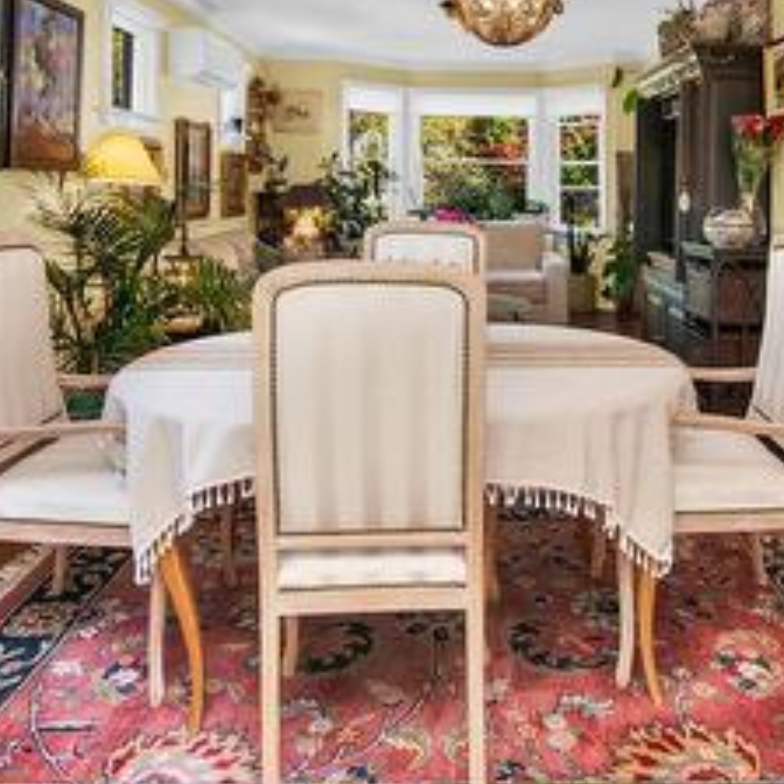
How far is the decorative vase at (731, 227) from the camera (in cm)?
402.3
